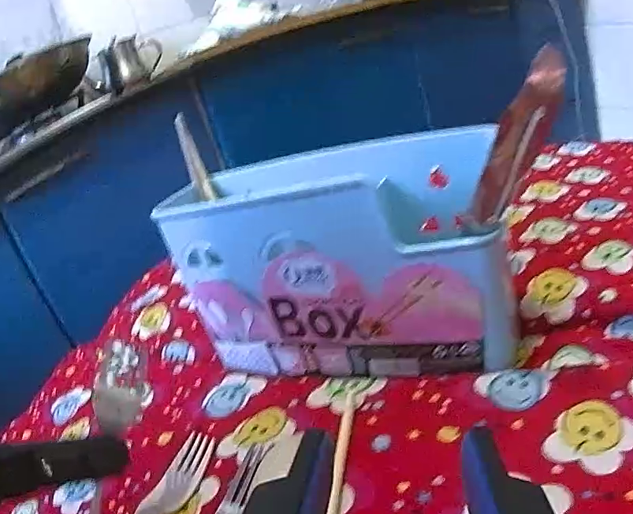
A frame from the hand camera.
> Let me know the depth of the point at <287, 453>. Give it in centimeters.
21.0 cm
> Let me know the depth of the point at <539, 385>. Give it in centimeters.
19.8 cm
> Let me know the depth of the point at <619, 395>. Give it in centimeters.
17.3 cm
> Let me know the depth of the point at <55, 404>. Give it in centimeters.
34.2 cm
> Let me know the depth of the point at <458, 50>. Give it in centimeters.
104.1 cm
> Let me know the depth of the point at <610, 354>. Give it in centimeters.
21.6 cm
